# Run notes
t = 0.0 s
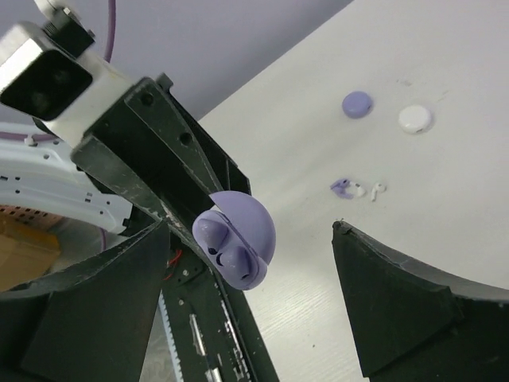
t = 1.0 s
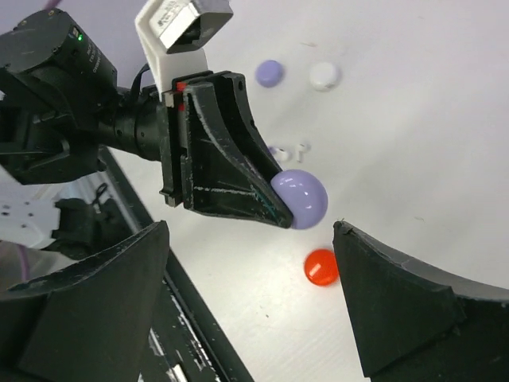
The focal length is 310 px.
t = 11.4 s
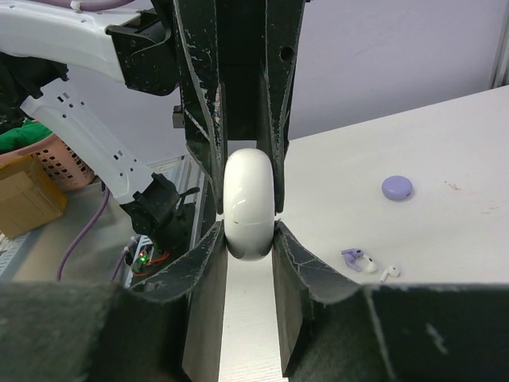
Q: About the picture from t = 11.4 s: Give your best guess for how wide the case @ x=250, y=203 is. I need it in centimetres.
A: 2.0 cm
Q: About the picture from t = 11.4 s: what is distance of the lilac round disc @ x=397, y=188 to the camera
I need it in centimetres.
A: 52.9 cm
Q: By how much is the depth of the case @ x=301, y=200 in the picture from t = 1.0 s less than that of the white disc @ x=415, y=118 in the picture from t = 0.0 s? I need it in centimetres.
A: 26.0 cm
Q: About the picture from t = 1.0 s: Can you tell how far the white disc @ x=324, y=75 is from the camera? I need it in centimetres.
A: 50.2 cm
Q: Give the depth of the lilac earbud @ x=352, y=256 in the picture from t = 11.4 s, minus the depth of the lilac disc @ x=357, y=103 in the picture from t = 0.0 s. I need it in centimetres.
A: -7.9 cm
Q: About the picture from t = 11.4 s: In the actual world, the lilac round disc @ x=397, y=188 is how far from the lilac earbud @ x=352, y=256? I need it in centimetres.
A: 15.4 cm
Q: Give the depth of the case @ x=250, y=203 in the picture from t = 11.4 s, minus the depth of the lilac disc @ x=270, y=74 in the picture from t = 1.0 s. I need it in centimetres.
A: -43.1 cm
